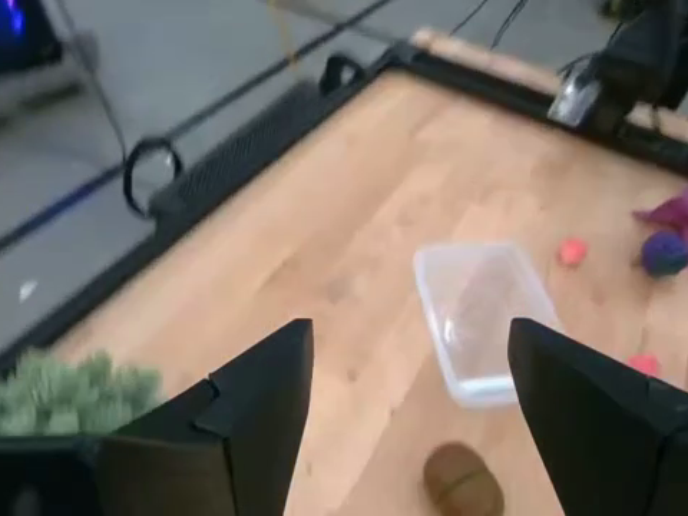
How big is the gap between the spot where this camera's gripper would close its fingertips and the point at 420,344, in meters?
0.360

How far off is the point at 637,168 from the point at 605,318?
299 millimetres

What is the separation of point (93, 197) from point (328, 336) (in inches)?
63.90

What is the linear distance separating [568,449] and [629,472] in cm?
1.7

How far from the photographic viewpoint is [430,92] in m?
0.759

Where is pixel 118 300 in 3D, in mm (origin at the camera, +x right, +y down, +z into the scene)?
(-228, 43, 483)

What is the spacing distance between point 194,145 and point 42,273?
72.3 cm

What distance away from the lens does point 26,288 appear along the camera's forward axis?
1.507 metres

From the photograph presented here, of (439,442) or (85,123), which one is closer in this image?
(439,442)

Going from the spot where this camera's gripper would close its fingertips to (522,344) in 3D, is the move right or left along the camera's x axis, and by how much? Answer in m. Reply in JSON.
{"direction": "right", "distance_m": 0.021}

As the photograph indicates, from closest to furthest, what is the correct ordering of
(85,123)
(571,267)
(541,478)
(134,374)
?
(134,374) < (541,478) < (571,267) < (85,123)

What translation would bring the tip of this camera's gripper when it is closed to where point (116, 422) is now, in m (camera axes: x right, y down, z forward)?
(-0.155, 0.080, 0.181)

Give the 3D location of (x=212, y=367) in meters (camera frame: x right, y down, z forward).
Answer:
(-0.121, 0.102, 0.438)

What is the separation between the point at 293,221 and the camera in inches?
22.07

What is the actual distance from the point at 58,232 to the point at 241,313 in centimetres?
148.0

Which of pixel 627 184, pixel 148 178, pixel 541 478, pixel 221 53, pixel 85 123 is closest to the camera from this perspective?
pixel 541 478

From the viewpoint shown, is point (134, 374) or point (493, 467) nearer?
point (134, 374)

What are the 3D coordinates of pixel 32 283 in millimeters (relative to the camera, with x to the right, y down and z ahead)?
(-985, 80, 1523)

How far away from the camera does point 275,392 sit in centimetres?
7.8

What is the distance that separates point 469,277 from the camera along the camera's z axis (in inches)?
20.03

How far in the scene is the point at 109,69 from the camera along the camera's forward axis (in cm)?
223.3

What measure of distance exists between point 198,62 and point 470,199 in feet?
6.896

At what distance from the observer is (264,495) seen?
0.244 ft

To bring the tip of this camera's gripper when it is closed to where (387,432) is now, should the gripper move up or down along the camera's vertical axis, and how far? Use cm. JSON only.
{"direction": "down", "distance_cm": 13.2}

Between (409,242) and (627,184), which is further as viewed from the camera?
(627,184)

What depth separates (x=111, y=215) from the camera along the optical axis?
171.4 centimetres

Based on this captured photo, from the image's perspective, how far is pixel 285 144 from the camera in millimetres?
640
